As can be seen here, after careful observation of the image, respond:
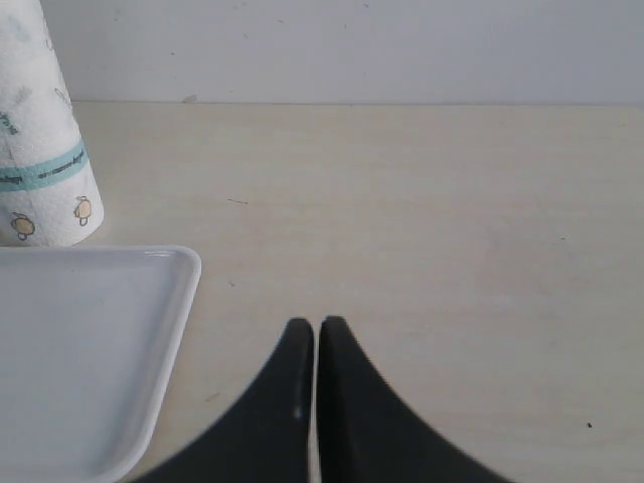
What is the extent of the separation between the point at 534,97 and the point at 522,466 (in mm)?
493

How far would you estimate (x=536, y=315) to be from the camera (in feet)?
1.16

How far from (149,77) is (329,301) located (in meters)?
0.44

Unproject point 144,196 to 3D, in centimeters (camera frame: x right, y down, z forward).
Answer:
(-17.2, -2.4, 48.8)

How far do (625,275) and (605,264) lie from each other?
0.02m

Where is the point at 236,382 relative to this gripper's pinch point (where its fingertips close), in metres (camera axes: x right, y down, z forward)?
(-0.052, 0.069, 0.192)

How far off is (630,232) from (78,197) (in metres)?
0.47

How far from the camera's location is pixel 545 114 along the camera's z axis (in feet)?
2.04

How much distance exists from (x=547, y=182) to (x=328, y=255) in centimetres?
24.2

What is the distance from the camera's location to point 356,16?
58.8cm

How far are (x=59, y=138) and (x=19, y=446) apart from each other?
0.723 feet

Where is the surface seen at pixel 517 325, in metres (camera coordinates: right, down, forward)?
(0.137, 0.072, 0.346)

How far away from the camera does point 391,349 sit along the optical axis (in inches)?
13.02

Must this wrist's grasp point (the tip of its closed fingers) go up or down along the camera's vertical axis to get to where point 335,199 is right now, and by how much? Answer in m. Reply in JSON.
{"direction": "up", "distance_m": 0.053}

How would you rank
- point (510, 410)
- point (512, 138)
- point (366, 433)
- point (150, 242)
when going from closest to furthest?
point (366, 433) → point (510, 410) → point (150, 242) → point (512, 138)

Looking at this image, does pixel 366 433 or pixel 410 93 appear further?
pixel 410 93

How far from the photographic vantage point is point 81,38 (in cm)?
63.0

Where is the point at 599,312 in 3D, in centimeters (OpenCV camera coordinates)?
(19.7, 6.4, 35.4)

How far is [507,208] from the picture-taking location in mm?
458

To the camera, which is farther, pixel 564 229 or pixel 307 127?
pixel 307 127

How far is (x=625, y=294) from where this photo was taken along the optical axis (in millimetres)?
368

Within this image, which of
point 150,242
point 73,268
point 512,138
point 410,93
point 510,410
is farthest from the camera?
point 410,93

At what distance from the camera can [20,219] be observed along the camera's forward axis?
15.69 inches

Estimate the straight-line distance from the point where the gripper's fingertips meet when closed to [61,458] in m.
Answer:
0.23

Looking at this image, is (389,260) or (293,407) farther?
(389,260)

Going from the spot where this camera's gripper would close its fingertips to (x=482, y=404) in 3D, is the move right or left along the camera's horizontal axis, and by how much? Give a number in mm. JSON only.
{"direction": "right", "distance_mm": 97}

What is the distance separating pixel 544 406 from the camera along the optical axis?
11.64 inches
